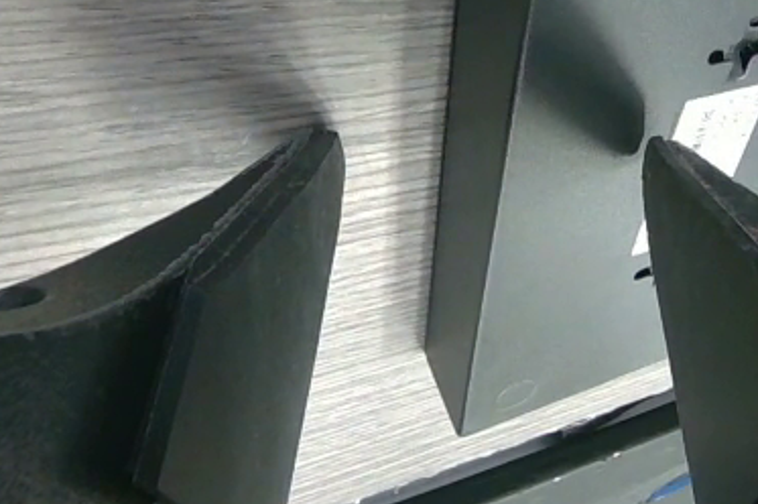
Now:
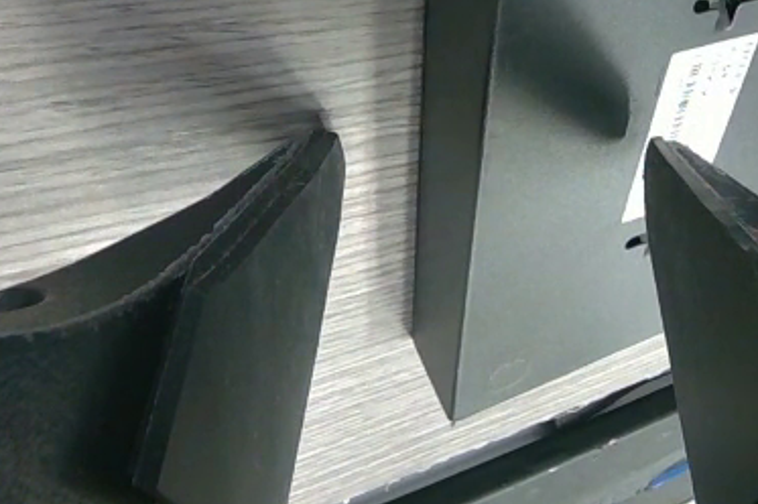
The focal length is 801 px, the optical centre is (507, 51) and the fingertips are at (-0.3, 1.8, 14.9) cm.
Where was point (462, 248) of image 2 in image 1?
[478, 269]
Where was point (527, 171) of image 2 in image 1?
[544, 202]
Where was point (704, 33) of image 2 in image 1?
[717, 82]
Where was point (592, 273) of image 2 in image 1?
[602, 300]
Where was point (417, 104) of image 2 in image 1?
[441, 132]
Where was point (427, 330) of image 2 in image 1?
[441, 343]
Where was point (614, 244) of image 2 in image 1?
[624, 275]
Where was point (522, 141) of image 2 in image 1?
[541, 174]
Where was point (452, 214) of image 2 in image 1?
[470, 236]
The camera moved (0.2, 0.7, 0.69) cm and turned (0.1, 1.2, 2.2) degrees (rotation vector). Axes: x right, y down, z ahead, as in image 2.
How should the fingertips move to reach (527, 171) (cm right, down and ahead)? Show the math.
Same point in image 1: (544, 202)
Lens distortion: small
Corrected for the turn = (544, 202) rotated by (-0.1, -1.2, -2.2) degrees = (533, 202)
Shift in y = 202 − 171 = 31 px
Pixels from centre = 202 − 51 = 151 px
Depth = (focal length × move down − pixels from centre × move ahead) / shift = (801 × 0.7 − 151 × 0.69) / 31 = (560.7 − 104.19) / 31 = 456.51 / 31 = 14.7 cm
Right of the camera = (x − centre x) × depth / focal length = (527 − 507) × 14.7 / 801 = 0.4 cm
Down from the camera = (y − centre y) × depth / focal length = (171 − 51) × 14.7 / 801 = 2.2 cm
From the fingertips = (right, down, depth) − fingertips = (0.4, 2.2, 14.7) − (-0.3, 1.8, 14.9) = (0.7, 0.4, -0.2) cm
Between the fingers? yes
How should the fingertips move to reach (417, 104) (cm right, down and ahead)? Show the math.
Same point in image 1: (441, 132)
Lens distortion: small
Corrected for the turn = (441, 132) rotated by (-0.1, -1.2, -2.2) degrees = (427, 136)
Shift in y = 136 − 104 = 32 px
Pixels from centre = 136 − 51 = 85 px
Depth = (focal length × move down − pixels from centre × move ahead) / shift = (801 × 0.7 − 85 × 0.69) / 32 = (560.7 − 58.65) / 32 = 502.05 / 32 = 15.7 cm
Right of the camera = (x − centre x) × depth / focal length = (417 − 507) × 15.7 / 801 = -1.8 cm
Down from the camera = (y − centre y) × depth / focal length = (104 − 51) × 15.7 / 801 = 1.0 cm
From the fingertips = (right, down, depth) − fingertips = (-1.8, 1.0, 15.7) − (-0.3, 1.8, 14.9) = (-1.5, -0.8, 0.8) cm
Between the fingers? maybe
